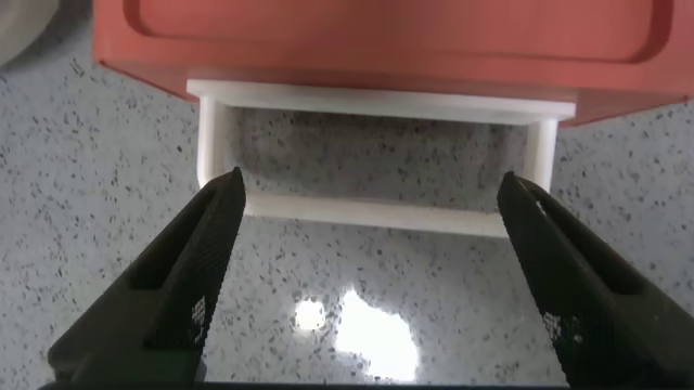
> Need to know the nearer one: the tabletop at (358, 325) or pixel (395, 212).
pixel (395, 212)
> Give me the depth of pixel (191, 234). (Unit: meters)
approx. 0.093 meters
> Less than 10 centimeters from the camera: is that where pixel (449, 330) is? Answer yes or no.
no
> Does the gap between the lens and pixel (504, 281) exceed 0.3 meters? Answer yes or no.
no
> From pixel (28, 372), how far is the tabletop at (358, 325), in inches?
approx. 8.0 inches
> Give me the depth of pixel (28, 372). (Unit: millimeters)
approx. 211 millimeters
